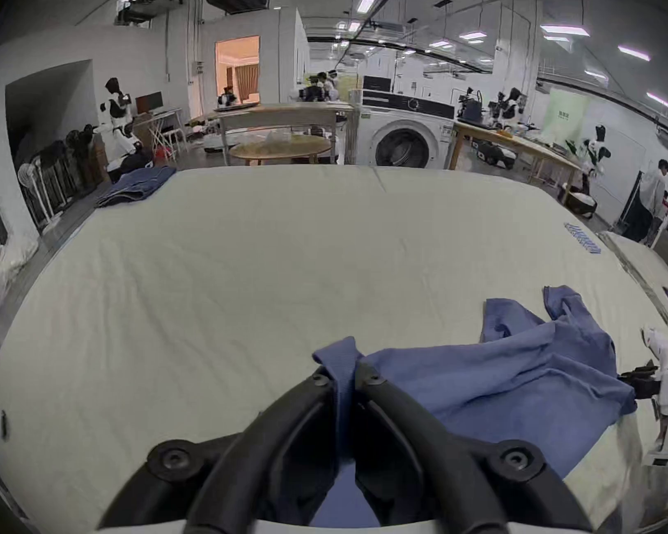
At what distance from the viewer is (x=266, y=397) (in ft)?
0.745

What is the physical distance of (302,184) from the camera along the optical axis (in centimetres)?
64.5

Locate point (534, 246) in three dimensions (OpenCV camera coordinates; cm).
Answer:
(53.7, -5.3, 47.5)

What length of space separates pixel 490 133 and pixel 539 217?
951 millimetres

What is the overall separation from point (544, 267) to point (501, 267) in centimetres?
15.3

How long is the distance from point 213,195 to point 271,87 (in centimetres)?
583.9

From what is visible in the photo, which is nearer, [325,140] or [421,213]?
[421,213]

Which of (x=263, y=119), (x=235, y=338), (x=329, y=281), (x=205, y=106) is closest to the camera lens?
(x=235, y=338)

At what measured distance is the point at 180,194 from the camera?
0.579 m

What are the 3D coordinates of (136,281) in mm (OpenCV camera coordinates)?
(-357, 28, 324)

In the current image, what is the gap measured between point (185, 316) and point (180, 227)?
0.870ft

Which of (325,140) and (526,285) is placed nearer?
(526,285)

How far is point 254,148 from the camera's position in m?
1.481

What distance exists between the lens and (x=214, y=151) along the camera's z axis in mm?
3044

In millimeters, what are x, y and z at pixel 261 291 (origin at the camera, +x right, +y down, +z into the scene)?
(-108, 37, 340)

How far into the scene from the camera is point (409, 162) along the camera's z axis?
4.441ft

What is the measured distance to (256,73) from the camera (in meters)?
4.231

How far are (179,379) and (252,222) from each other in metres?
0.343

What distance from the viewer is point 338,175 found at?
0.711m

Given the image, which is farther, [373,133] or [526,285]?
[373,133]

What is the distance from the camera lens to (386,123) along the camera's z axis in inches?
44.94

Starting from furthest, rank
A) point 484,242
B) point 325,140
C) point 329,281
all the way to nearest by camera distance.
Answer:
1. point 325,140
2. point 484,242
3. point 329,281

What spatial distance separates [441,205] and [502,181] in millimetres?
593
